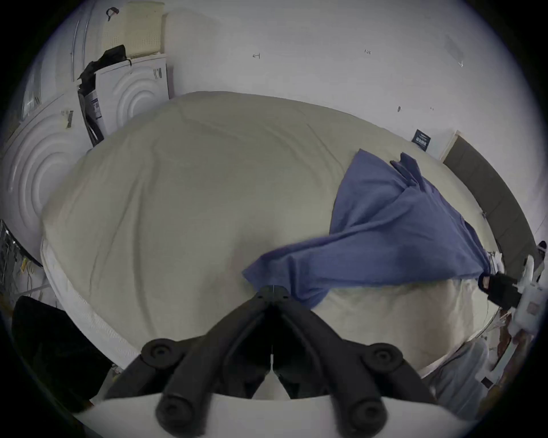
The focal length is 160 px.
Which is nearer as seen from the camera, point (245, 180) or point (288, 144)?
point (245, 180)

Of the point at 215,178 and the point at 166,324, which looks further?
the point at 215,178

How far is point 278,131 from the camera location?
0.380 m

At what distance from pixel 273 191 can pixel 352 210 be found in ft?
0.406

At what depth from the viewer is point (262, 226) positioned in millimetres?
198

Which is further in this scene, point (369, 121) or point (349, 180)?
point (369, 121)

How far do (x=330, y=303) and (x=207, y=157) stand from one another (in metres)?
0.305

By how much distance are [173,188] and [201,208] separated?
2.77 inches

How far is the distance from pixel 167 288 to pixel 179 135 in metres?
0.372

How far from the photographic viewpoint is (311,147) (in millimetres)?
343

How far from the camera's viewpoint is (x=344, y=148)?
0.375m

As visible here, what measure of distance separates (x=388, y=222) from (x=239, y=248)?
0.758 feet

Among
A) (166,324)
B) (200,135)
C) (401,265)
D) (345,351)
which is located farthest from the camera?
(200,135)

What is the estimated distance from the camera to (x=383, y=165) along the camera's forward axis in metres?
0.334

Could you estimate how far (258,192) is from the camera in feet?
0.760

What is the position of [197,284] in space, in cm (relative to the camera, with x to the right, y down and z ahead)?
(-7.9, 6.7, 14.6)

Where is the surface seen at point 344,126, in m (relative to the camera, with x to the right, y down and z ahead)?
(0.282, -0.375, 0.539)

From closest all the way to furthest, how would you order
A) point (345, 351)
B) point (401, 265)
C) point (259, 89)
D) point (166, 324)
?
point (345, 351) → point (166, 324) → point (401, 265) → point (259, 89)

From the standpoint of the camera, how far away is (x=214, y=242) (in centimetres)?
17.6

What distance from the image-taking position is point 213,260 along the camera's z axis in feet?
0.538

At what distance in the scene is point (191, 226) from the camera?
0.603ft

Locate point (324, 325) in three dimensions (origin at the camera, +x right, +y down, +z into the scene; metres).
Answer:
(0.024, 0.051, 0.065)

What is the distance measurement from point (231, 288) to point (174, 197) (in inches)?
6.18
